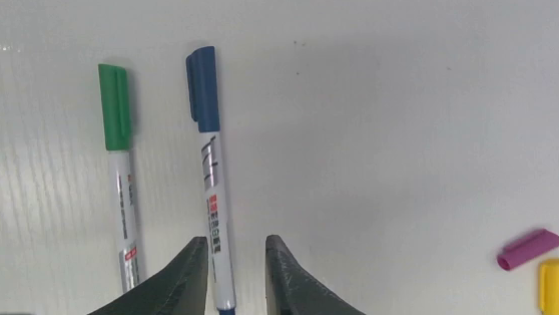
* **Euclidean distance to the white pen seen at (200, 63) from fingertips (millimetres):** 92
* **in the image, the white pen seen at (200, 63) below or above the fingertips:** above
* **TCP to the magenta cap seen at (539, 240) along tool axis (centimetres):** 5.6
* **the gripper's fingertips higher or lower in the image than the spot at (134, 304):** higher
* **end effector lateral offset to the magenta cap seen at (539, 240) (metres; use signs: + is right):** +0.191
